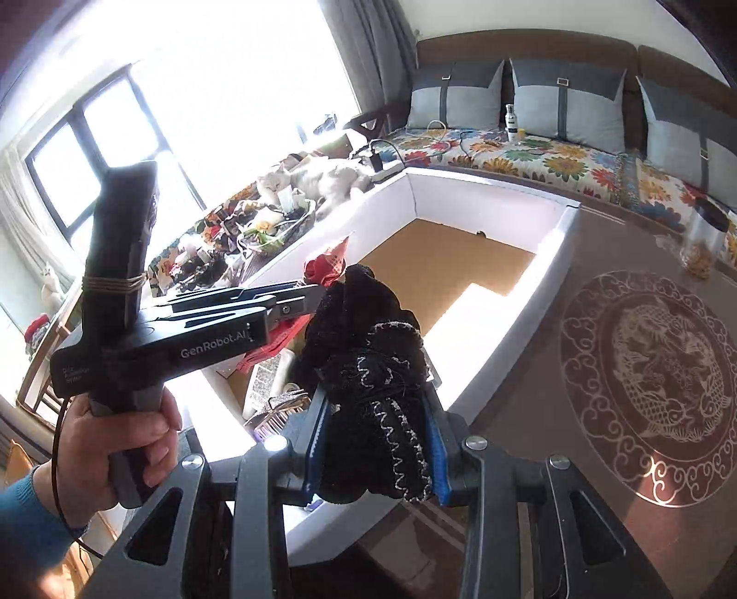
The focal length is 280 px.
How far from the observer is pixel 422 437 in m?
0.098

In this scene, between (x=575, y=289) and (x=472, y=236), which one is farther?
(x=472, y=236)

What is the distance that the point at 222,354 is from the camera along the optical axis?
0.118 meters

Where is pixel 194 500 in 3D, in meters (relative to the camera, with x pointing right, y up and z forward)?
(-0.044, -0.046, 0.049)

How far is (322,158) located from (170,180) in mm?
2115

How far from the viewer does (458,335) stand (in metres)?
0.323

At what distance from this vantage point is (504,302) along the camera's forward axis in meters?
0.332

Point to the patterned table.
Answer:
(645, 369)

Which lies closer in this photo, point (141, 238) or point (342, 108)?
point (141, 238)

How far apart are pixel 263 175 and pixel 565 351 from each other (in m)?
1.064

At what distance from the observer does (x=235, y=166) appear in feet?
8.119

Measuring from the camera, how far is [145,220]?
9.8cm

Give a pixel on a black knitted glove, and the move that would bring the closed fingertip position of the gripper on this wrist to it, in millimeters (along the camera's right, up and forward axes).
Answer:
(373, 369), offset (-1, 17, -23)

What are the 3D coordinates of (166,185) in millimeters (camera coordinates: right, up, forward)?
(-2111, 1331, 2087)

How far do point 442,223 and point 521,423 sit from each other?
36.2 cm

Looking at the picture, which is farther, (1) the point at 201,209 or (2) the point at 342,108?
(1) the point at 201,209

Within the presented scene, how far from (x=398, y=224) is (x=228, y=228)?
0.621m

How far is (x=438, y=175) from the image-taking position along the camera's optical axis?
410mm

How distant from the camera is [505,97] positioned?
969 mm
